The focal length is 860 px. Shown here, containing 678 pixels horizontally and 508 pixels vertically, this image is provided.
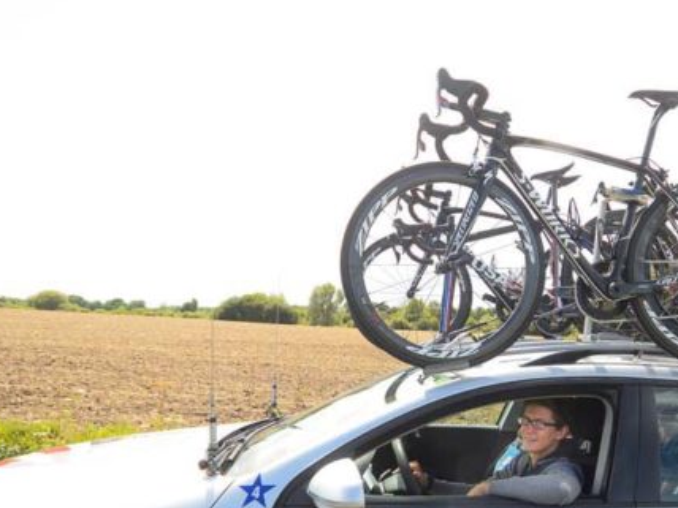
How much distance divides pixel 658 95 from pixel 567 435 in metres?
1.85

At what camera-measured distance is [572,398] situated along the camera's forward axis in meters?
3.44

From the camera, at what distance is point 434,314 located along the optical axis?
4.23 meters

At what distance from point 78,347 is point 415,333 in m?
25.9

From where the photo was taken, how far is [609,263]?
13.7 ft

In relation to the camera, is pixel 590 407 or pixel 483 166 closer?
pixel 590 407

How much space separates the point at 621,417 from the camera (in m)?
3.10

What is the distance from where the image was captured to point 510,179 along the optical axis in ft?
13.6

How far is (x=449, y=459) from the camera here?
427 cm

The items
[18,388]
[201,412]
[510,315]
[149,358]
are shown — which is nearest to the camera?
[510,315]

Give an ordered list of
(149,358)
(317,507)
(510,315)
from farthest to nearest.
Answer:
(149,358)
(510,315)
(317,507)

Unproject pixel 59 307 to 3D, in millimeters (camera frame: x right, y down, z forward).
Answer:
(-21151, 4422, 70399)

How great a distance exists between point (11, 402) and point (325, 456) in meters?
12.8

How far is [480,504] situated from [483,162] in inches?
70.3

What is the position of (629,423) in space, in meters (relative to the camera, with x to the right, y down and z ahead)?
(1.09, 0.63, 3.09)

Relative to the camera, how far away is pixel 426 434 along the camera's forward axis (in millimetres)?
4258

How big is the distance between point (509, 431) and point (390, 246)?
1099mm

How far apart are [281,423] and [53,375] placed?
642 inches

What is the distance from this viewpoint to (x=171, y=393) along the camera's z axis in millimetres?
16612

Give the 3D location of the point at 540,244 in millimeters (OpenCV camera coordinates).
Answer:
(972, -44, 4065)

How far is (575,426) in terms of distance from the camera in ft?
11.3

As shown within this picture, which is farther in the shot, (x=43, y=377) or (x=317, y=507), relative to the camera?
(x=43, y=377)

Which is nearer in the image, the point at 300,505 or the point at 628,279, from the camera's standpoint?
the point at 300,505
